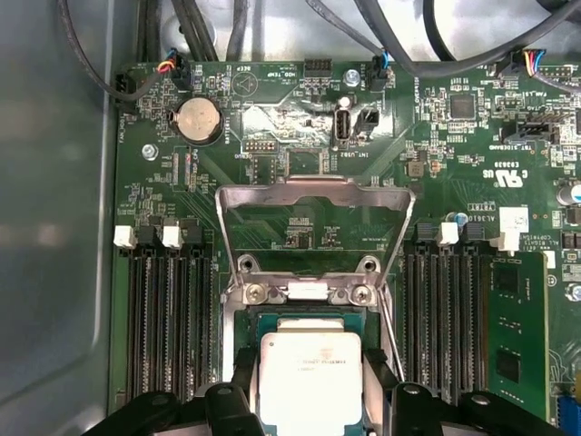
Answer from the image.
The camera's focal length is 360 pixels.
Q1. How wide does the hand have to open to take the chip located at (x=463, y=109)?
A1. ~1.1 centimeters

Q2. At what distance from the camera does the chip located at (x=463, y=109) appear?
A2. ~16.6 centimeters

